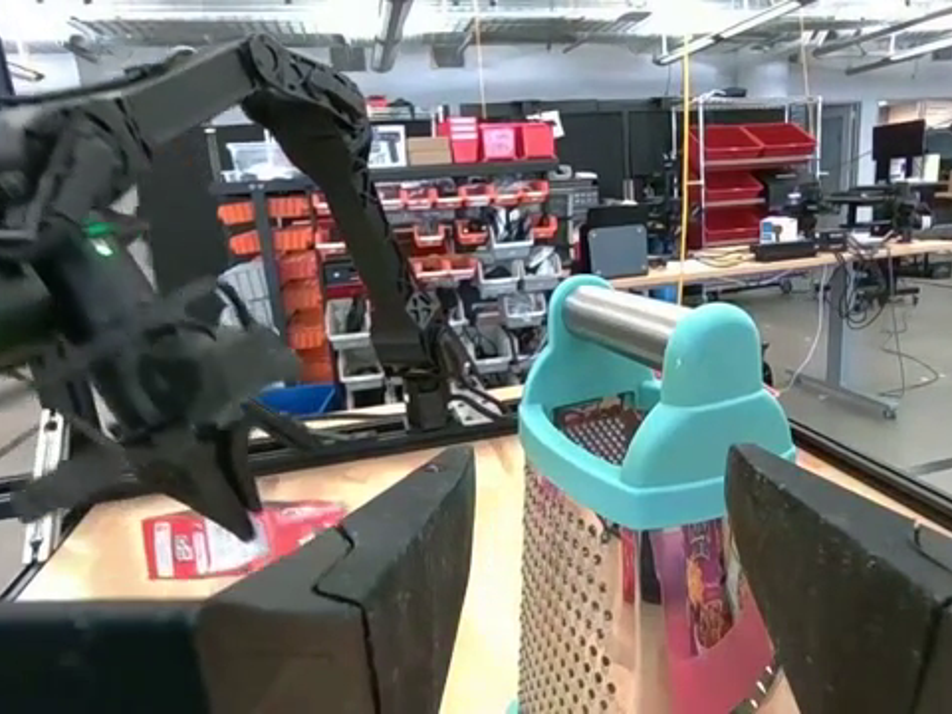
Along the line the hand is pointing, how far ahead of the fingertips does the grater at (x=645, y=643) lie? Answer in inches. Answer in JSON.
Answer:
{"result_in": 3.0}
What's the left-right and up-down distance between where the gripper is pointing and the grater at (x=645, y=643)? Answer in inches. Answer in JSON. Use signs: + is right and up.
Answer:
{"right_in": 1.1, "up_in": -4.4}
